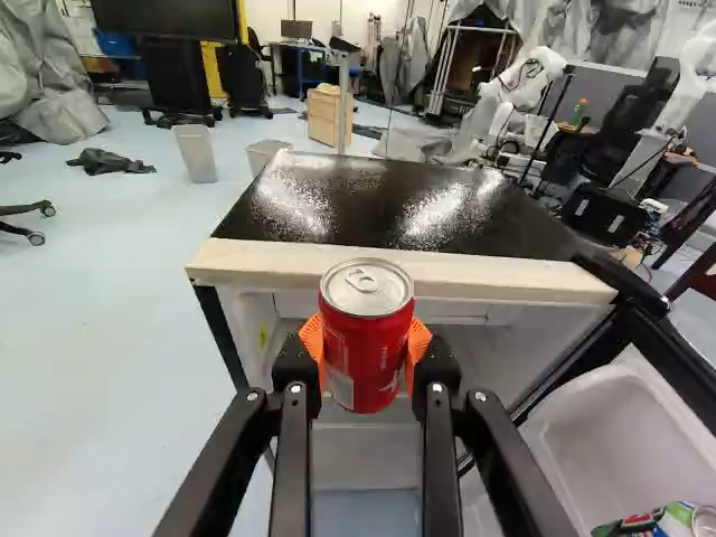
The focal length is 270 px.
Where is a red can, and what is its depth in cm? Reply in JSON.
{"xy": [361, 377], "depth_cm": 17.5}
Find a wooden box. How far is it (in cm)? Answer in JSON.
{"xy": [324, 100], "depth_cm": 303.1}
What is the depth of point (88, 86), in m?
2.842
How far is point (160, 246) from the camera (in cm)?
152.5
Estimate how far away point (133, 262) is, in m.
1.399
